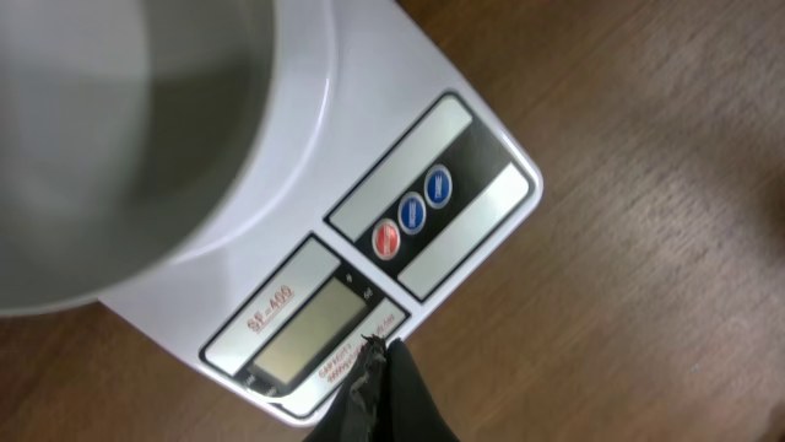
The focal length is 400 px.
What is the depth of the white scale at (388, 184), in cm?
15.7
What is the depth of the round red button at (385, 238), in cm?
16.0
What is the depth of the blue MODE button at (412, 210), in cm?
16.6
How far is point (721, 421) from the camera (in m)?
0.216
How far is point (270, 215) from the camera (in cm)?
14.6
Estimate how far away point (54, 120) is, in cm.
11.6
